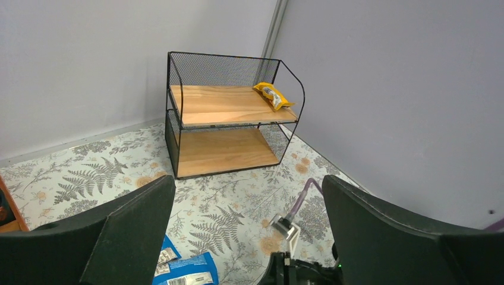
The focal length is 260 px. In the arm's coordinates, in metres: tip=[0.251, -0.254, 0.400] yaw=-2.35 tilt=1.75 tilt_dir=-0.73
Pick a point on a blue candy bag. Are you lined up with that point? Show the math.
Blue candy bag: at (193, 271)
Going straight down, the gripper lands: below the image
Error right in the image ~ -0.012 m
Error up in the image ~ 0.100 m
Image right, in the arm's axes = (cos(yaw), sin(yaw)) = (cos(-2.35), sin(-2.35)) = (-0.703, -0.711)
Image up, in the arm's axes = (-sin(yaw), cos(yaw)) = (0.711, -0.703)
Move = error right * image right + error up * image up = -0.012 * (-0.703, -0.711) + 0.100 * (0.711, -0.703) = (0.080, -0.062) m
Goal = tip + move = (0.251, -0.254) + (0.080, -0.062) = (0.331, -0.316) m
Length of the move = sqrt(0.080**2 + (-0.062)**2) = 0.101 m
Lined up (within 0.02 m)? 0.101 >= 0.02, so no
